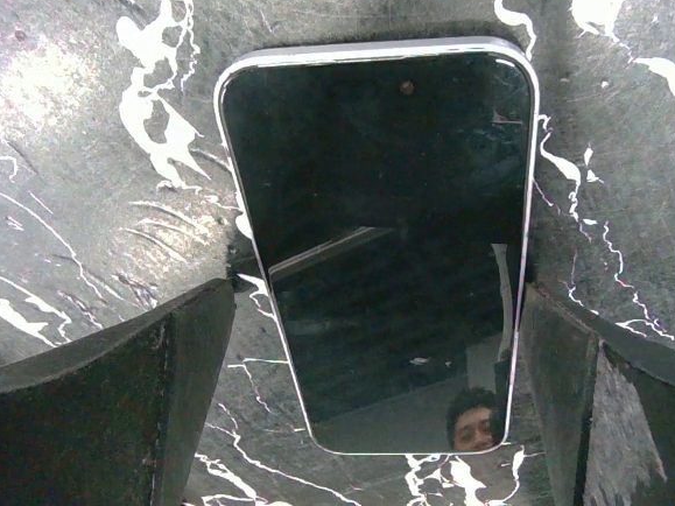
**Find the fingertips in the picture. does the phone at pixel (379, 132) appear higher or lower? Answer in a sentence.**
In the picture, the phone at pixel (379, 132) appears higher than the fingertips.

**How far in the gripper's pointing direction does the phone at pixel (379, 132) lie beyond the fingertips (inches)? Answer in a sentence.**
The fingertips would draw level with the phone after a forward move of 0.4 inches.

